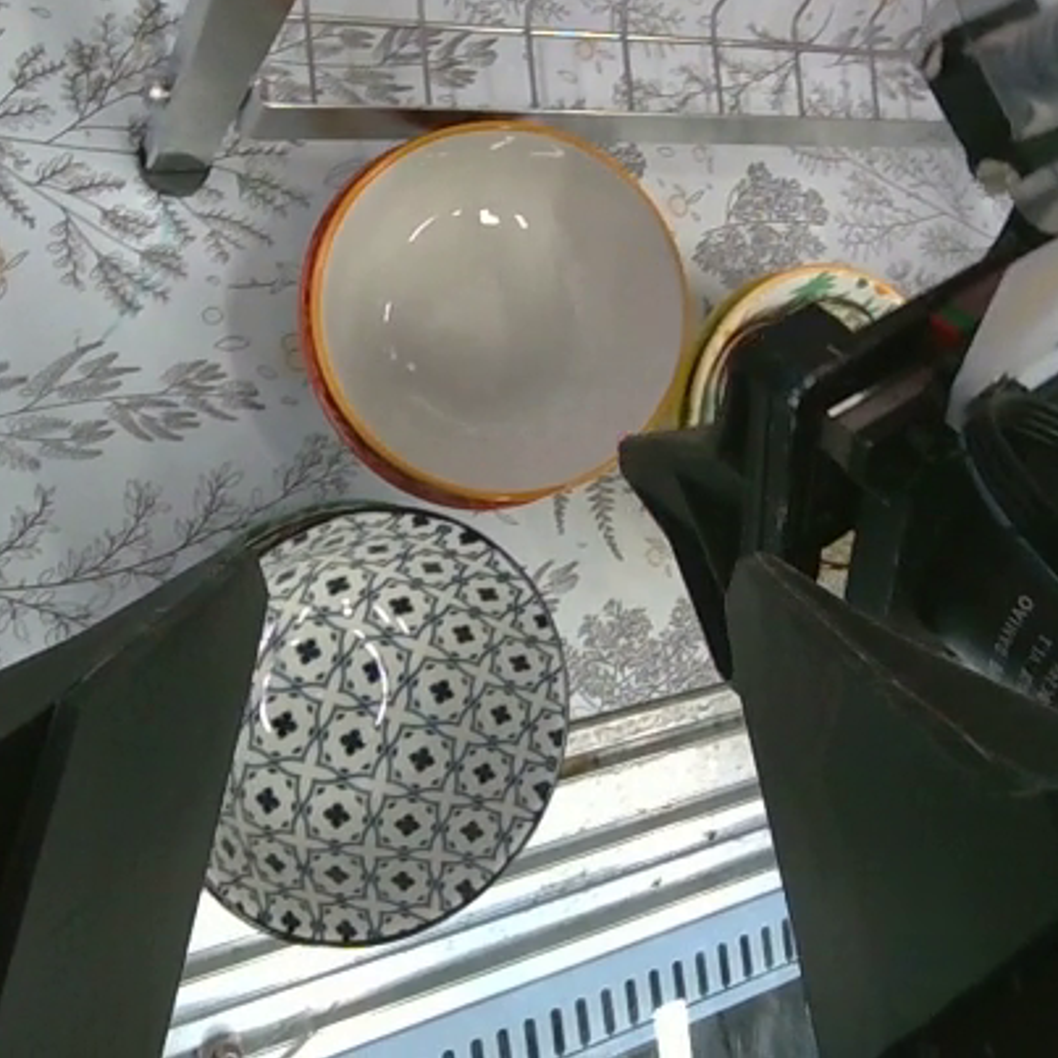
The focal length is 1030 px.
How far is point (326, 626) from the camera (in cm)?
31.1
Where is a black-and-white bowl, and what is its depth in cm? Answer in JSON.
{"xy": [397, 760], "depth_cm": 31.5}
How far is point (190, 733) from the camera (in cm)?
11.6
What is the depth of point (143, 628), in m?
0.110
